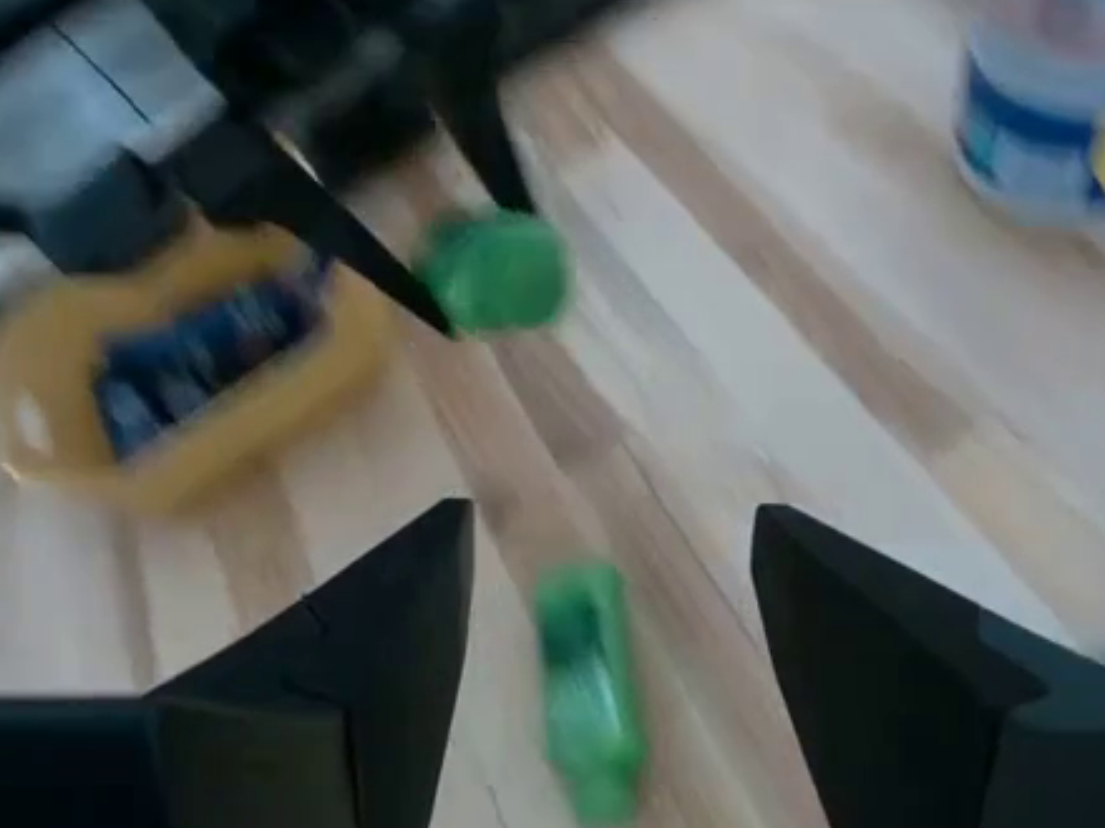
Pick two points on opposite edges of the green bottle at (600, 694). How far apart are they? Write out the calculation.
Real size ≈ 3.5 cm
Endpoints: (546, 702), (636, 689)
Apparent size = √((636 - 546)² + (702 - 689)²) = 91 px
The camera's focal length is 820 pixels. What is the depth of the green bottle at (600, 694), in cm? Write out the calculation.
Distance from the camera = focal length · real size / apparent size = 820 · 3.5 / 91 = 31.5 cm
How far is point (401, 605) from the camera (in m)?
0.075
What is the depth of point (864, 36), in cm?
48.6
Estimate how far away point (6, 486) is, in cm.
50.9
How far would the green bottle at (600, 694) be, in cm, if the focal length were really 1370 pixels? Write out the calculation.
Distance from the camera = focal length · real size / apparent size = 1370 · 3.5 / 91 = 52.7 cm
